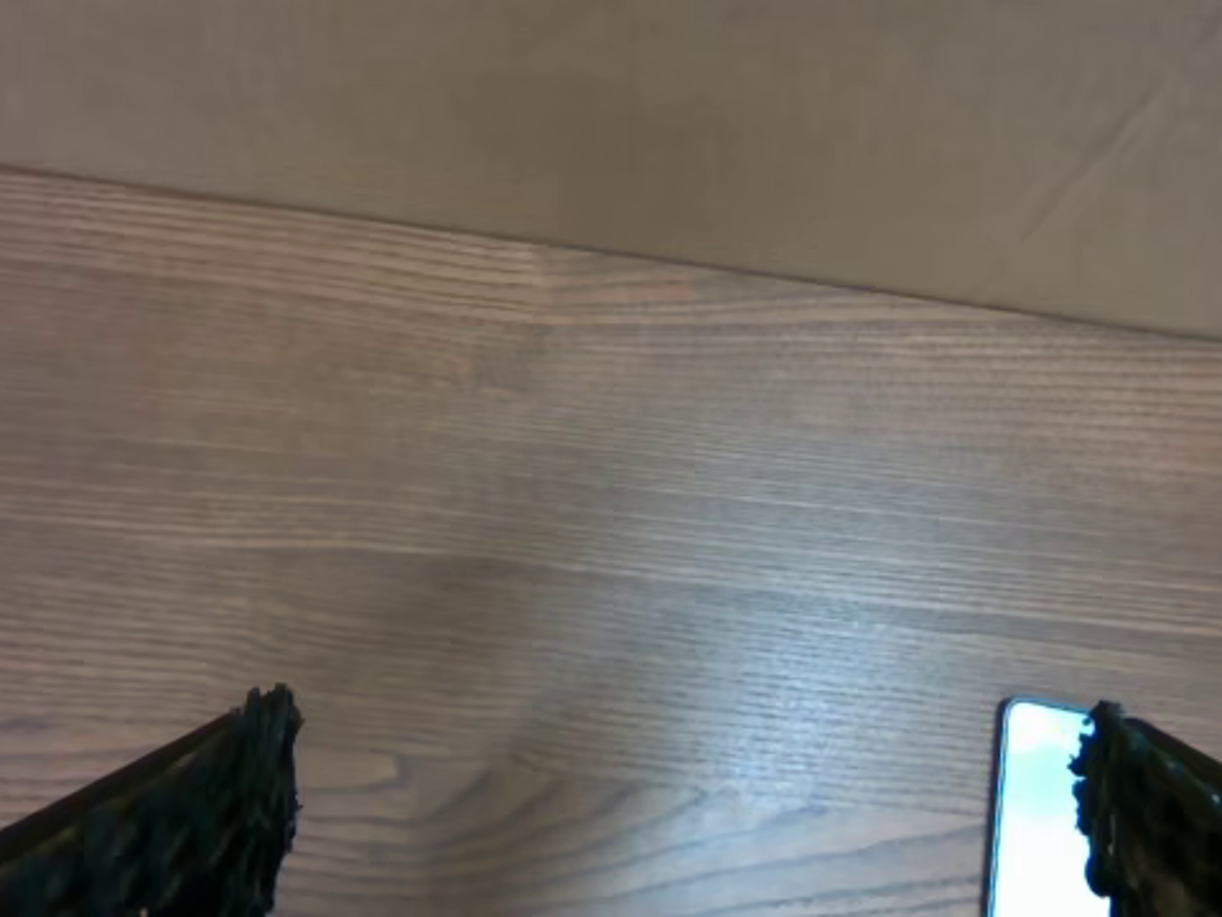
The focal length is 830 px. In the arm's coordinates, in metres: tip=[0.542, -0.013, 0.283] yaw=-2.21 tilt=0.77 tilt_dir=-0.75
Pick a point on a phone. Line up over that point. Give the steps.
Phone: pixel (1047, 874)
Going straight down, the gripper lands at: (620, 733)
Offset right in the picture ≈ 0.187 m
Offset up in the picture ≈ -0.058 m
Picture right, in the arm's axes = (cos(yaw), sin(yaw)) = (cos(-2.21), sin(-2.21)) = (-0.597, -0.803)
Picture up, in the arm's axes = (-sin(yaw), cos(yaw)) = (0.803, -0.597)
Move = offset right × picture right + offset up × picture up = 0.187 × (-0.597, -0.803) + (-0.058) × (0.803, -0.597) = (-0.158, -0.116) m
New position = tip + move = (0.542, -0.013) + (-0.158, -0.116) = (0.384, -0.129) m
Length of the move = √((-0.158)² + (-0.116)²) = 0.196 m
Lined up already (within 0.02 m)? 0.196 ≥ 0.02, so no
